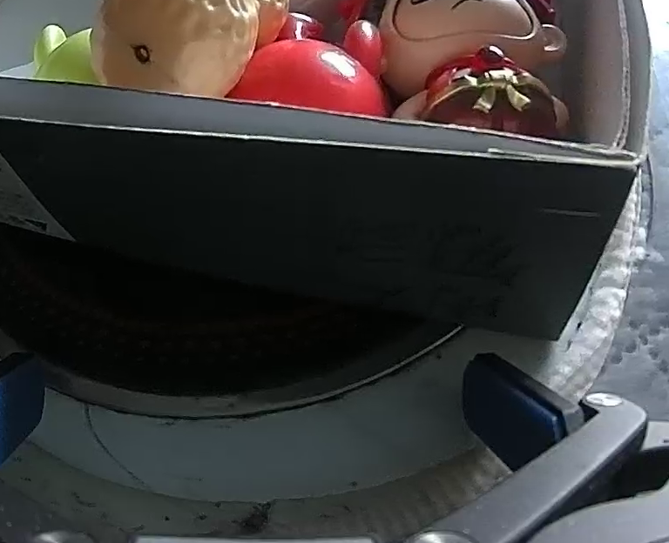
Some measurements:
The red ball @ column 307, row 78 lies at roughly 15.7 cm from the camera.
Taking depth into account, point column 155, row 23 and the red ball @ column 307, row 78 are 4.1 cm apart.
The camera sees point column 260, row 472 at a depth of 15.1 cm.
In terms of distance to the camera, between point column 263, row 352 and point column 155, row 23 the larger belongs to point column 263, row 352.
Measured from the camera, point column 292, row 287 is 17.0 cm away.
